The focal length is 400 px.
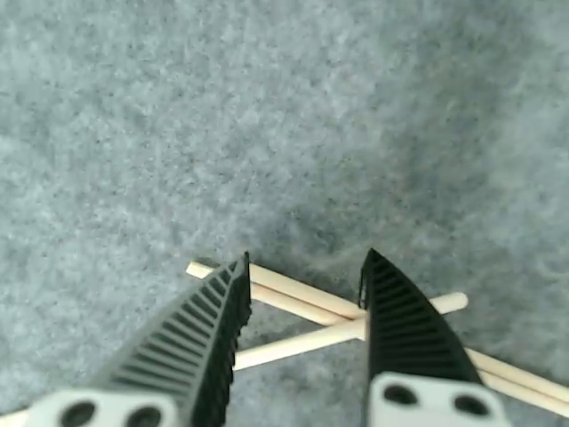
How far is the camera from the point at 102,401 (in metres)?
0.071

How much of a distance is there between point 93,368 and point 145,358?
76 millimetres

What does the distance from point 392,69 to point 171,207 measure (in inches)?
3.30

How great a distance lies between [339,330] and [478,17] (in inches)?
4.44

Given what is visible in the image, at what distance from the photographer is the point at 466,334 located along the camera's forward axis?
15.4cm

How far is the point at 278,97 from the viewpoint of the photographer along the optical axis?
0.126 metres

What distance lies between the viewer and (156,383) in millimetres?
79

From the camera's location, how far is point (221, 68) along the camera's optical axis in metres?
0.123

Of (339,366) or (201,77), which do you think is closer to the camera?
(201,77)

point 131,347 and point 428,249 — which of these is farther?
point 428,249

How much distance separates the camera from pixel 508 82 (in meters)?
0.130

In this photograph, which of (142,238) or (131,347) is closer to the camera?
(131,347)

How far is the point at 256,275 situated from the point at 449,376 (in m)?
0.074

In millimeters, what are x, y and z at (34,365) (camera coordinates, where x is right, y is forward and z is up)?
(-89, 143, -53)

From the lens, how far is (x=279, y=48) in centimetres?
12.3

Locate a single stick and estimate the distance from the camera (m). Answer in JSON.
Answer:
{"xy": [302, 343], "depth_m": 0.146}

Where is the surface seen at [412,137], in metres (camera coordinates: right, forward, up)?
(0.042, 0.132, 0.025)

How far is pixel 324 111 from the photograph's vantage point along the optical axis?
128 millimetres
